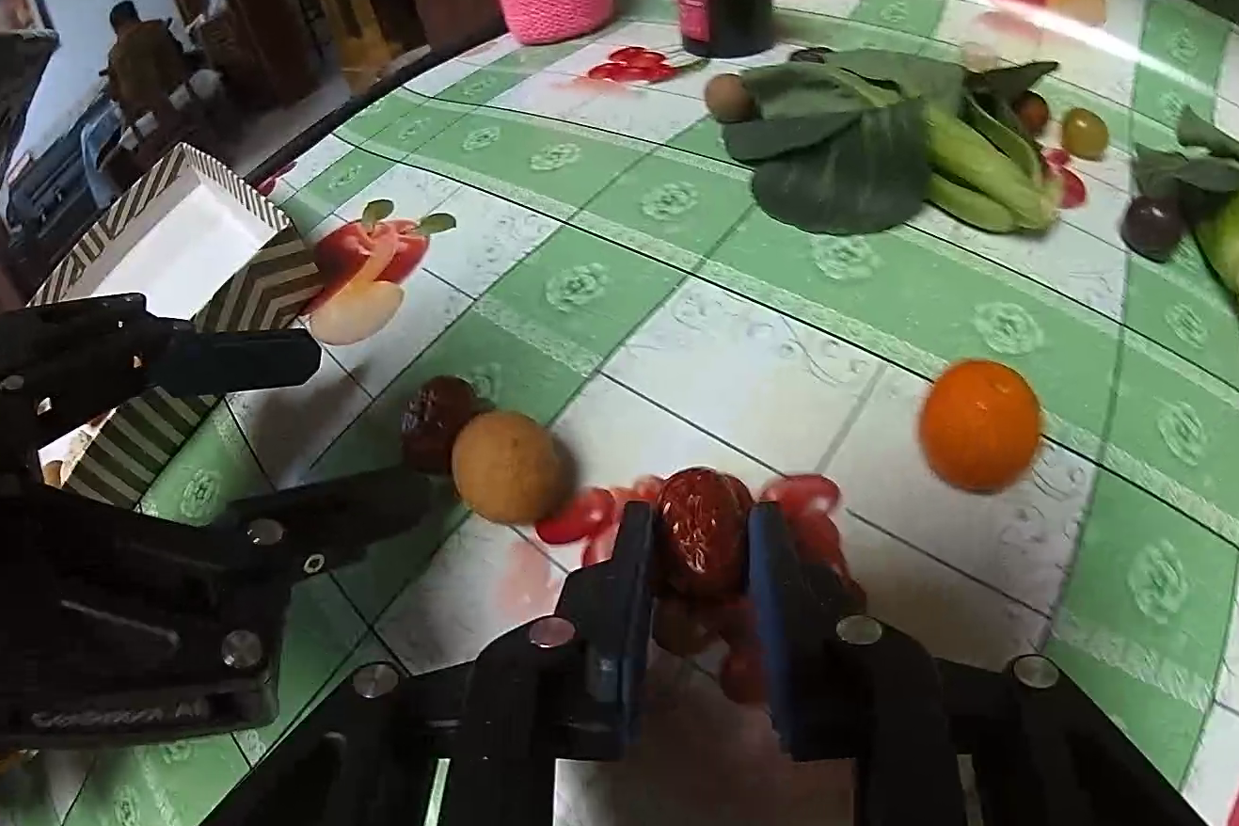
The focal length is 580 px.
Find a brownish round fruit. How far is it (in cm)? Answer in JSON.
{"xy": [505, 459], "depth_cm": 12.5}
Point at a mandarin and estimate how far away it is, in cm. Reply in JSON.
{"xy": [980, 417], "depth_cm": 11.7}
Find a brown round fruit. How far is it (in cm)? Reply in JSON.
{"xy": [1033, 111], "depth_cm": 21.5}
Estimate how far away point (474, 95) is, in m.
0.307
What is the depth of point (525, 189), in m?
0.228
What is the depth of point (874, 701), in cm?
6.1
